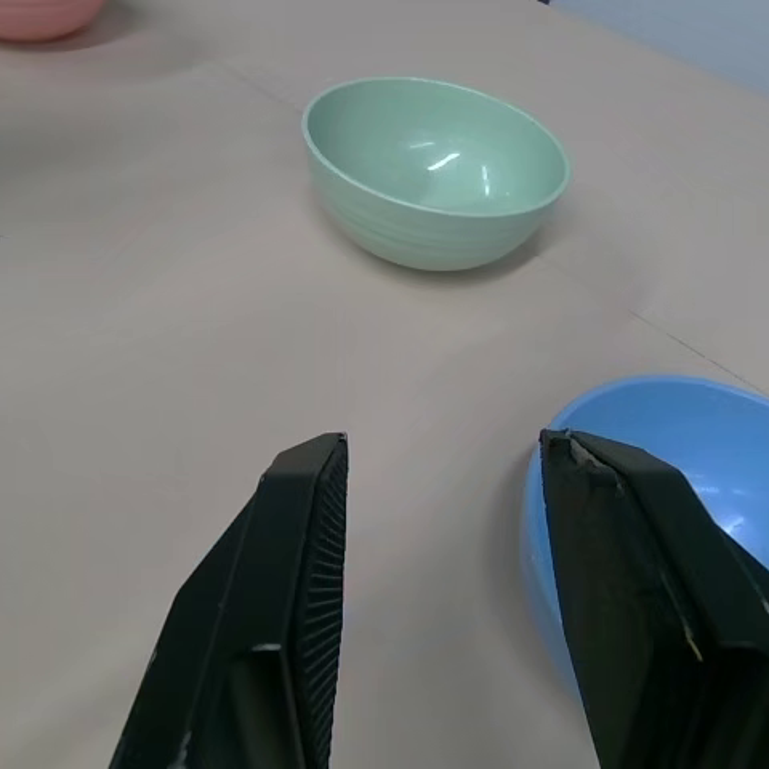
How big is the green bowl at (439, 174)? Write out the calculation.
Actual size ≈ 12.3 cm
Edges: (311, 174), (569, 174)
Apparent size = 569 - 311 = 258 px
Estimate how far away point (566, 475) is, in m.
0.09
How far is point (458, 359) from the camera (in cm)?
27.7
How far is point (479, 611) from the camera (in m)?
0.20
